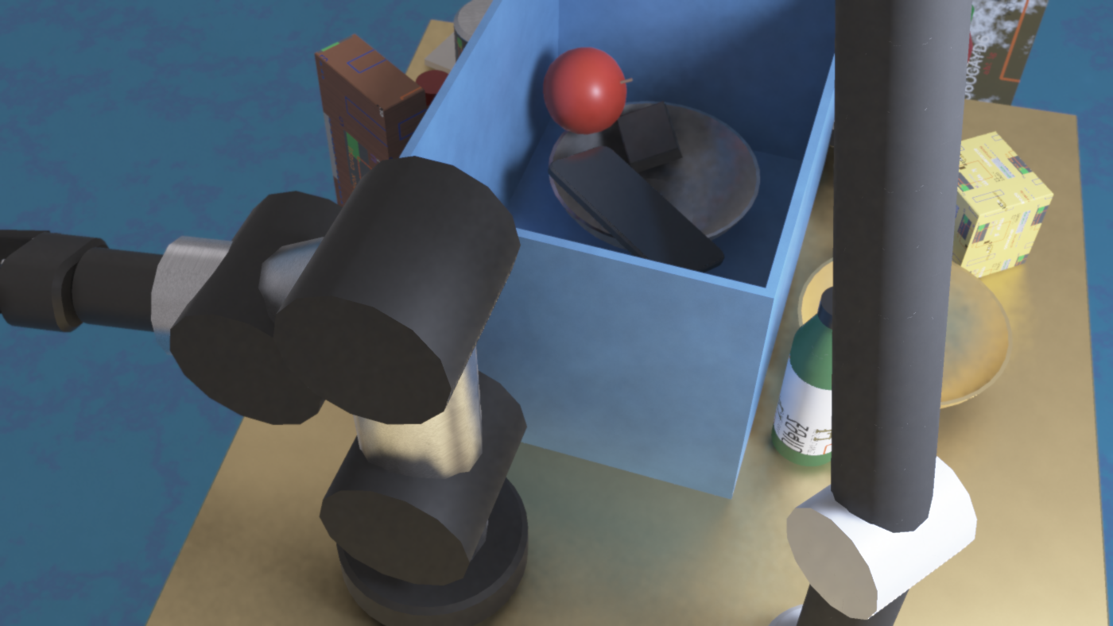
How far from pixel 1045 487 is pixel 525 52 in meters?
0.528

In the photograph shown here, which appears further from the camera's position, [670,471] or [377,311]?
[670,471]

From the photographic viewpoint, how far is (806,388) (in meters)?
0.906

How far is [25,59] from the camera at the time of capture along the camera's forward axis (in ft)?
8.484

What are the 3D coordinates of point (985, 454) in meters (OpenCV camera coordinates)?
(0.321, 0.106, 0.978)

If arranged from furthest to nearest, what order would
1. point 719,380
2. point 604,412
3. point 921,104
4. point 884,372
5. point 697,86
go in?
point 697,86 → point 604,412 → point 719,380 → point 884,372 → point 921,104

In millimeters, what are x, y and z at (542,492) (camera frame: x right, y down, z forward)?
(-10, 131, 950)

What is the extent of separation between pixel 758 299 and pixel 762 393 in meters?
0.240

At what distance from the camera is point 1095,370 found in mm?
2108

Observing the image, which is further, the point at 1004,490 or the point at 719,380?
the point at 1004,490

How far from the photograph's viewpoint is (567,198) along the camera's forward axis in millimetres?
1107

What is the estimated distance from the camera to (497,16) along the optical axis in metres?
0.972

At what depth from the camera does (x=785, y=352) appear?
3.413 feet

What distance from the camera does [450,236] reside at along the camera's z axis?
26.77 inches

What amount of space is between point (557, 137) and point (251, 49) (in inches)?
62.53

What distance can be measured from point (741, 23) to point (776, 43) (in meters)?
0.034

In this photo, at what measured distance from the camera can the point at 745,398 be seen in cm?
85.9
